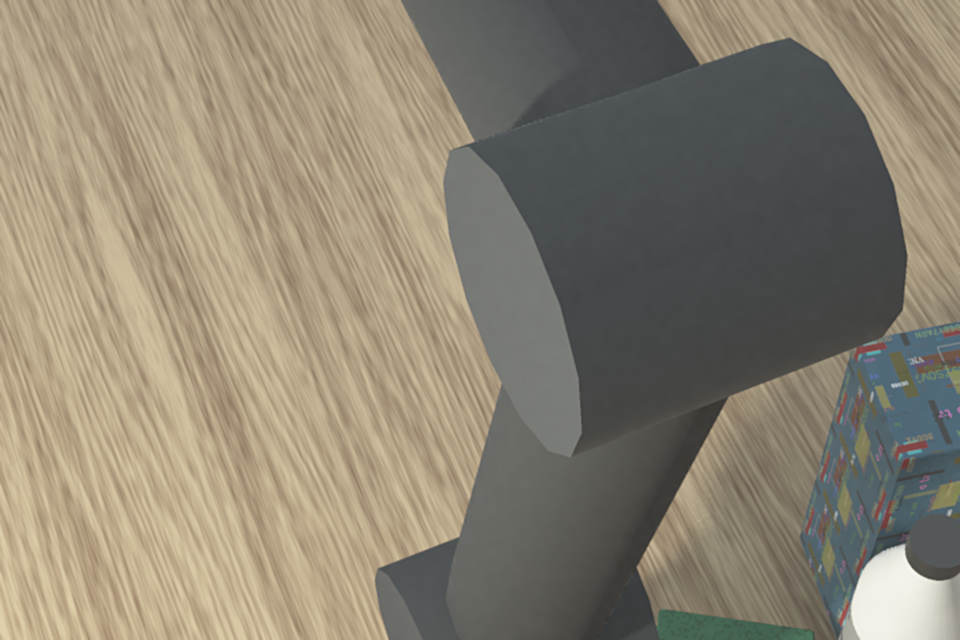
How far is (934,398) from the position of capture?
1065mm

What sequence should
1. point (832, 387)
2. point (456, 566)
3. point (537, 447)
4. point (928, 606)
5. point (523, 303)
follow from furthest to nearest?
point (832, 387), point (928, 606), point (456, 566), point (537, 447), point (523, 303)

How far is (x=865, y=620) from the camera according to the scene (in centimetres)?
107.2

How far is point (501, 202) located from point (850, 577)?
634mm

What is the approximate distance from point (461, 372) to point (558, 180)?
738mm

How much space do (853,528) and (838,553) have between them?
4.0cm

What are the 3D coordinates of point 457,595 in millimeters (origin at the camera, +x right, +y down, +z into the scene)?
(-10, 119, 920)

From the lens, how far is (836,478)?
1.16m

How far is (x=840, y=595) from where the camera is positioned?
1192 millimetres

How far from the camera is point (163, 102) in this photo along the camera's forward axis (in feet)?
4.73

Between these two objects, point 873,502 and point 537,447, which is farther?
point 873,502

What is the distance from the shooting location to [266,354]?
4.344ft

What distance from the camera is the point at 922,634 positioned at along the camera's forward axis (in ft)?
3.46

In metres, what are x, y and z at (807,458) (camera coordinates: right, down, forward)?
(0.198, 0.084, 1.286)

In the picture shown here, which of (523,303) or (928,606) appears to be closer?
(523,303)

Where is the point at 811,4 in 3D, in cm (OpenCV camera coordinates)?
(23.4, -22.3, 150.0)

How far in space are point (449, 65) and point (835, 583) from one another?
59.9 centimetres

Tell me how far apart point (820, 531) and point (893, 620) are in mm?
153

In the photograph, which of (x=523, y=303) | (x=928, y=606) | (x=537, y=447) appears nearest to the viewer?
(x=523, y=303)

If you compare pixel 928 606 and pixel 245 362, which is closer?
pixel 928 606

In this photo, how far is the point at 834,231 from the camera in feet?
1.95

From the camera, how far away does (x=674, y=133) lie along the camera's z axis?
23.39 inches

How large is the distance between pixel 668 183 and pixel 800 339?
6.3cm
